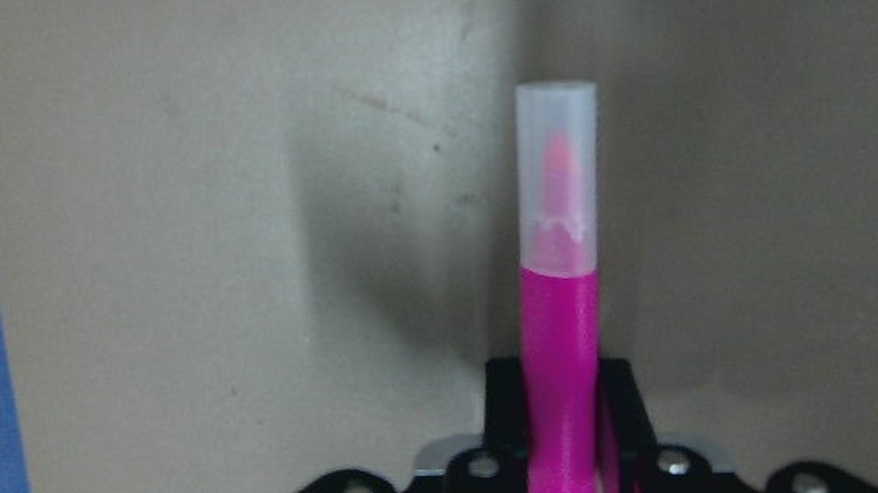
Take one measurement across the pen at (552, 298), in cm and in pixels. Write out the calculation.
Real span ≈ 1.4 cm
Opposite edges: (521, 299), (596, 298)
Apparent span = √((596 - 521)² + (299 - 298)²) = 75 px
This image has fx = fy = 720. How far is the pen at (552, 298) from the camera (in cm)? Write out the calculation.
Distance = focal length · real span / apparent span = 720 · 1.4 / 75 = 13.4 cm
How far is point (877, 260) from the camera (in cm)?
14.7
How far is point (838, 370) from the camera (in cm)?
15.2
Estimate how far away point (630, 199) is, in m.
0.146
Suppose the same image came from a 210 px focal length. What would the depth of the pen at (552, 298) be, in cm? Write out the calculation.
Distance = focal length · real span / apparent span = 210 · 1.4 / 75 = 3.9 cm
